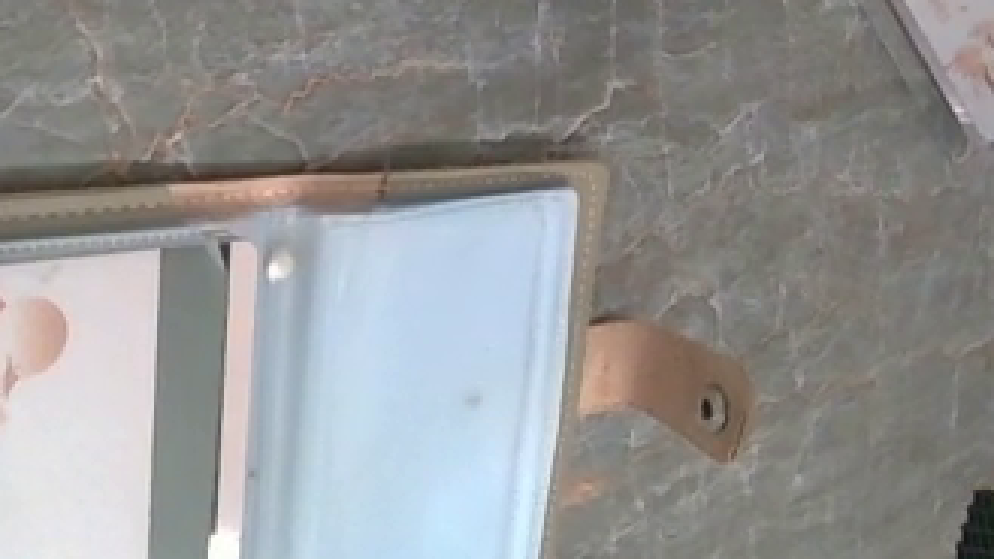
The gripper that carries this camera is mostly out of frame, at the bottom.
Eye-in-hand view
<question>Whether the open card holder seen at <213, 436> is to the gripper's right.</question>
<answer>No</answer>
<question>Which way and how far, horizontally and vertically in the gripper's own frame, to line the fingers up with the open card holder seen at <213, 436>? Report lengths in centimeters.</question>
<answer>3.7 cm left and 7.0 cm down</answer>
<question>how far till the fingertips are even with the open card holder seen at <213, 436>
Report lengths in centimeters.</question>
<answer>9.2 cm</answer>
